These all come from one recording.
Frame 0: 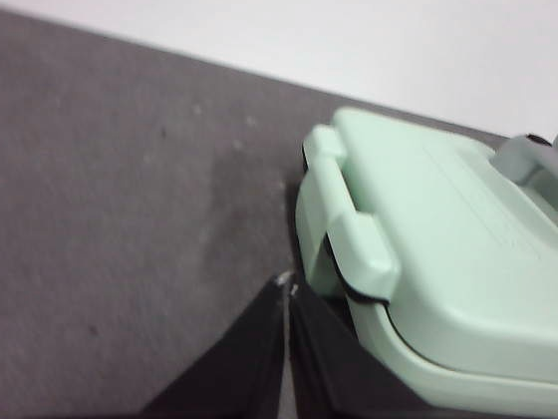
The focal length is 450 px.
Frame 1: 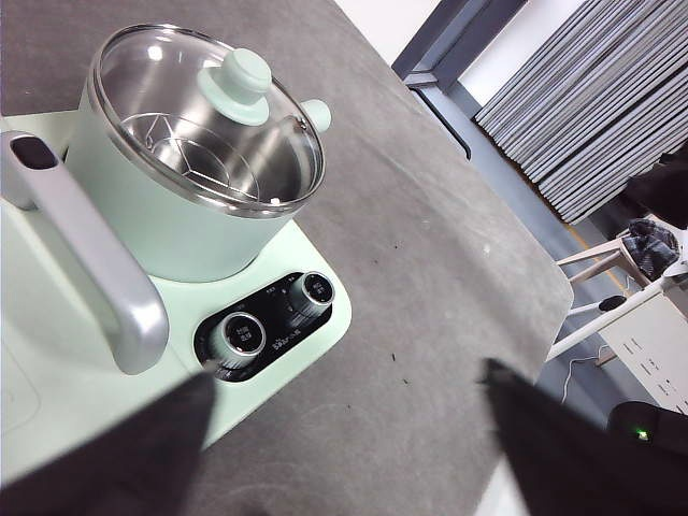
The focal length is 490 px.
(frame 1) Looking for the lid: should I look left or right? left
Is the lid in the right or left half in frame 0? right
